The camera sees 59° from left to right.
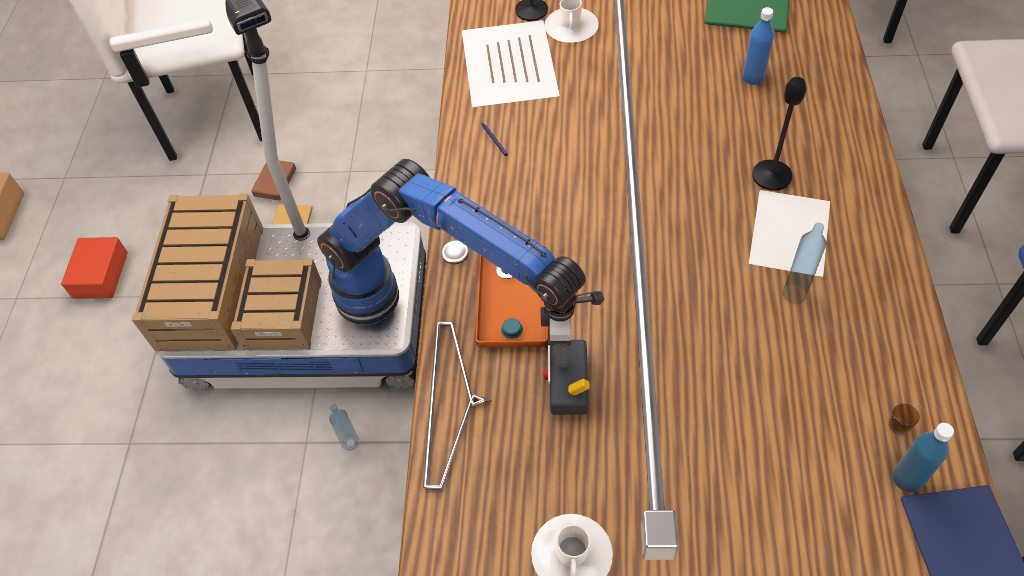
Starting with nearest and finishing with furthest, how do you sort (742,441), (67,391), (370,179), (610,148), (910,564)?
(910,564) → (742,441) → (610,148) → (67,391) → (370,179)

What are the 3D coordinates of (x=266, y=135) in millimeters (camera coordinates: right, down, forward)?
(-741, -460, 2711)

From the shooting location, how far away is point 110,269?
3.343 metres

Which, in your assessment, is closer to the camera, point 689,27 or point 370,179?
point 689,27

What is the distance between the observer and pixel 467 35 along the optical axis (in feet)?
9.611

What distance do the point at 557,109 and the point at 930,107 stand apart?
186.5cm

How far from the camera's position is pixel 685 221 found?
8.037 feet

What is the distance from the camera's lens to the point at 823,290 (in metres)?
2.299

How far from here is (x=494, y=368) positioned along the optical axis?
2.222 m

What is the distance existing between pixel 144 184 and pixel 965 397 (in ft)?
10.146

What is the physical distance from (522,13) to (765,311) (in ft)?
4.367

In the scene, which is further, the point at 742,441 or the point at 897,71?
the point at 897,71

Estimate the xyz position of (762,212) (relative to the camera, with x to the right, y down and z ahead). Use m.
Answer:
(0.683, -0.206, 2.449)

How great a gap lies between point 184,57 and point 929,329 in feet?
8.845

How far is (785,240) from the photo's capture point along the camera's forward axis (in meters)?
2.391

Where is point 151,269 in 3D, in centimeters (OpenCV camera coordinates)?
(-114.8, -5.9, 286.0)

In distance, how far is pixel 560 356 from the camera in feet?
6.857

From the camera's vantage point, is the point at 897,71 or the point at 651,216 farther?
the point at 897,71

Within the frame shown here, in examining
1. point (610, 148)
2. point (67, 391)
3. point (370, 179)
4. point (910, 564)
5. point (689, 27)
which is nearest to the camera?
point (910, 564)

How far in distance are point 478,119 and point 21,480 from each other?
191.6cm

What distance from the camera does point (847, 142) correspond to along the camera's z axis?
2580mm

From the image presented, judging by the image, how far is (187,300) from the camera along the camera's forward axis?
2787 mm

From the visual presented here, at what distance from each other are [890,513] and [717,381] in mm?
472
